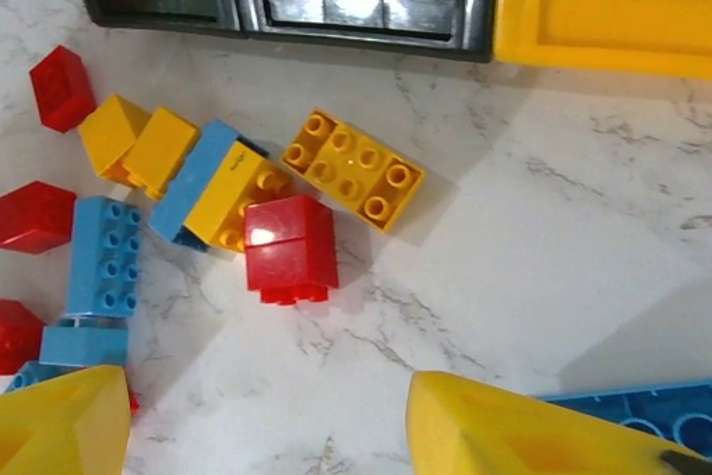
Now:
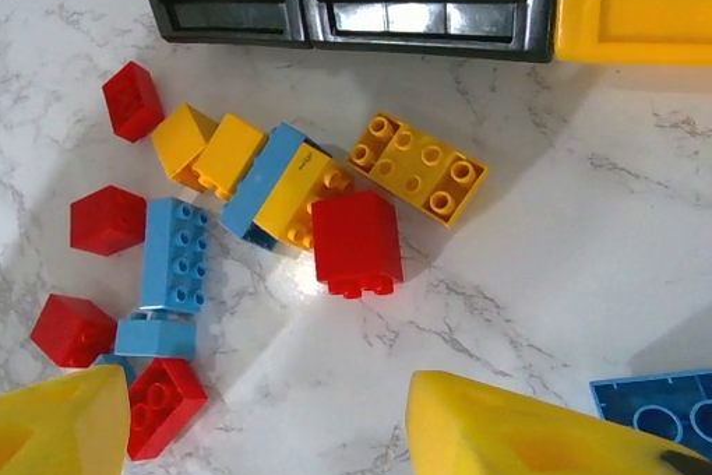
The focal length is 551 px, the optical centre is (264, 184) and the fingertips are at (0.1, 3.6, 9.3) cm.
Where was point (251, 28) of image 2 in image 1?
[185, 15]
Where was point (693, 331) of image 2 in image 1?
[622, 343]
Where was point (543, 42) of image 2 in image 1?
[483, 41]
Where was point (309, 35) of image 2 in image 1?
[243, 25]
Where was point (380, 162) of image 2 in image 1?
[315, 163]
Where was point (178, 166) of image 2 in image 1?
[106, 163]
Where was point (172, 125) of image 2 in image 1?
[101, 117]
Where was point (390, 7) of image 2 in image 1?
out of view
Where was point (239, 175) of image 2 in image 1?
[170, 173]
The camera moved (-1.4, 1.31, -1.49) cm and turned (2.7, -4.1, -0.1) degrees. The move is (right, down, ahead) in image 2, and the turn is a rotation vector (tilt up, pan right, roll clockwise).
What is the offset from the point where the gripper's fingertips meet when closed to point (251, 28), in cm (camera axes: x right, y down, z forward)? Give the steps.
Same point in image 1: (185, 15)
Lens distortion: small
Corrected for the turn = (185, 15) rotated by (-2.7, 4.1, 0.1) degrees = (226, 44)
Shift in x = 226 - 251 = -25 px
Pixels from centre = 226 - 264 = -38 px
Depth = (focal length * move right - pixels from centre * move ahead) / shift = (551 * (-1.4) - (-38) * (-1.49)) / (-25) = (-771.4 - 56.62) / (-25) = -828.02 / (-25) = 33.1 cm
Right of the camera = (x - centre x) * depth / focal length = (251 - 264) * 33.1 / 551 = -0.8 cm
Down from the camera = (y - centre y) * depth / focal length = (28 - 184) * 33.1 / 551 = -9.4 cm
Offset = (right, down, depth) - fingertips = (-0.8, -9.4, 33.1) - (0.1, 3.6, 9.3) = (-0.9, -13.0, 23.8) cm
Is that point where the fingertips would close? no
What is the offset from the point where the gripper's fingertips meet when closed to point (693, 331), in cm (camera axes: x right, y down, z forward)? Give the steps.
Same point in image 1: (622, 343)
Lens distortion: small
Corrected for the turn = (622, 343) rotated by (-2.7, 4.1, 0.1) degrees = (687, 381)
Shift in y = 381 - 331 = 50 px
Pixels from centre = 381 - 184 = 197 px
Depth = (focal length * move down - pixels from centre * move ahead) / shift = (551 * 1.31 - 197 * (-1.49)) / 50 = (721.81 - (-293.53)) / 50 = 1015.34 / 50 = 20.3 cm
Right of the camera ≈ 16.0 cm
Down from the camera ≈ 5.5 cm
Offset = (right, down, depth) - fingertips = (16.0, 5.5, 20.3) - (0.1, 3.6, 9.3) = (15.9, 1.9, 11.0) cm
Is that point where the fingertips would close? no
